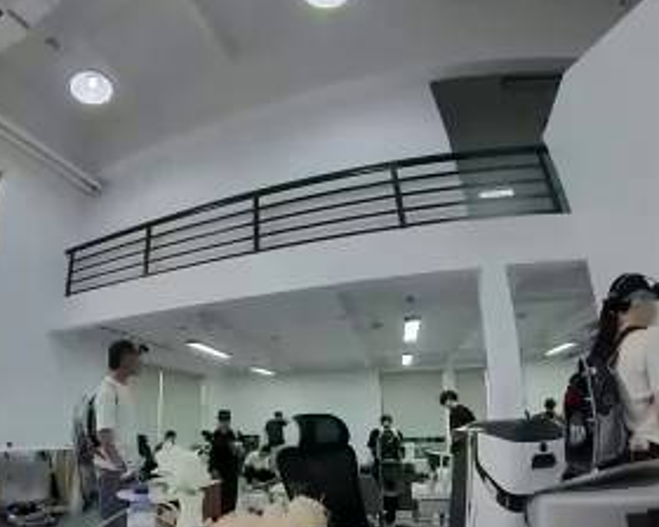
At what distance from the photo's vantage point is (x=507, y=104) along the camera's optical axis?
14.870 feet

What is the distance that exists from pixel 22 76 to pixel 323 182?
14.079ft

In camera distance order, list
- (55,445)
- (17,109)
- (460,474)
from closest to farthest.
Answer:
1. (460,474)
2. (55,445)
3. (17,109)

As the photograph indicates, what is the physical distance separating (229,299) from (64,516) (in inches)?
116.62

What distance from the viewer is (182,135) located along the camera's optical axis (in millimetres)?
4811

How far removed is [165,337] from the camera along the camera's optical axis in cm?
511.3

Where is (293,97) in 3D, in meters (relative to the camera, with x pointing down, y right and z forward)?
(-2.144, -0.401, 4.598)

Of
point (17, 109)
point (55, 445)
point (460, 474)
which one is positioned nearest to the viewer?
point (460, 474)

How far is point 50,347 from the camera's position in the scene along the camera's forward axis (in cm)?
370.8

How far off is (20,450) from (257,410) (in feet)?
15.147

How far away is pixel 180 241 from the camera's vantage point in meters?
4.077

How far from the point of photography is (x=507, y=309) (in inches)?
117.78

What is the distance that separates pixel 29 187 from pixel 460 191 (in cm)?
543.8

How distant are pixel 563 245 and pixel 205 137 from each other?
14.212 feet

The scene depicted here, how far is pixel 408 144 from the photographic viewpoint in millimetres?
4066

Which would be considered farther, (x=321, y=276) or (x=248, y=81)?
(x=248, y=81)

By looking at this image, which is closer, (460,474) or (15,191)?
(460,474)

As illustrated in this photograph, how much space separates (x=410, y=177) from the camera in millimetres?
3808

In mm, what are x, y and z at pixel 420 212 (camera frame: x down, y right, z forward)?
(-512, 896, 3680)

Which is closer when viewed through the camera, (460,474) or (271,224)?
(460,474)

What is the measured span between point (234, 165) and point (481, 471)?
13.490 ft

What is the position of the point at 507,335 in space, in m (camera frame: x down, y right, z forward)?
(0.534, 1.498, 2.900)

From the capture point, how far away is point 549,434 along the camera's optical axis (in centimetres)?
174.3
